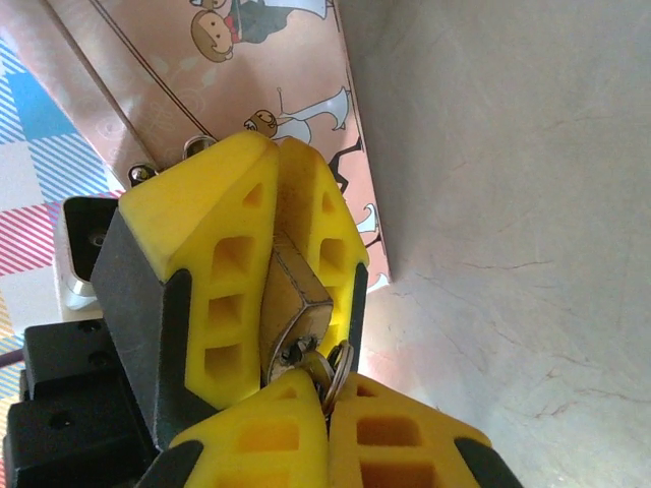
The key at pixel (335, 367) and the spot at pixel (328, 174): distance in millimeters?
47
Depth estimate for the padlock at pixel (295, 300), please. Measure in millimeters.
88
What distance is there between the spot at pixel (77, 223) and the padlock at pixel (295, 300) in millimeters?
112
